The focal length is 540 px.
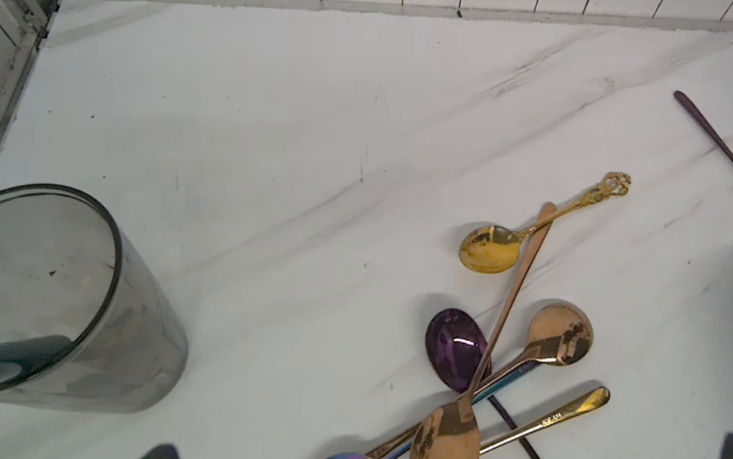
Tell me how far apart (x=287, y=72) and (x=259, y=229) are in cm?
13.1

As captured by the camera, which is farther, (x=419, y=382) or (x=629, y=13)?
(x=629, y=13)

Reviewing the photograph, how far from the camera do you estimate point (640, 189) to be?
1.343 feet

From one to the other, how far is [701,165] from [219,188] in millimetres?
383

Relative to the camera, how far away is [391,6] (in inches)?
18.79

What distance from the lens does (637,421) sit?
1.146ft

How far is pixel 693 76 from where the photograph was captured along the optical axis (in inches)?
17.82

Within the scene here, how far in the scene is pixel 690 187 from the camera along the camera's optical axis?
0.410 meters

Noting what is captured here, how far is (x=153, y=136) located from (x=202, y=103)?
0.135 ft

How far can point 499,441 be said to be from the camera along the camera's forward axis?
34.0cm

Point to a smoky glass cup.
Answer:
[35,305]

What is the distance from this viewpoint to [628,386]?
1.171ft

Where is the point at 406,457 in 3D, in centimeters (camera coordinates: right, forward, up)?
(2.7, 34.3, -12.5)

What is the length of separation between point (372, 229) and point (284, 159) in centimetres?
8.5

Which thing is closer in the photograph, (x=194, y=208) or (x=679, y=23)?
(x=194, y=208)

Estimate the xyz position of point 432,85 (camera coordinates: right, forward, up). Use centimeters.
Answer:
(5.7, 44.4, 11.4)

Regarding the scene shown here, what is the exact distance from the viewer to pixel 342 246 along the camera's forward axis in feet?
1.287

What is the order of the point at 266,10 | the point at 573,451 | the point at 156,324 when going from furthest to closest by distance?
1. the point at 266,10
2. the point at 573,451
3. the point at 156,324
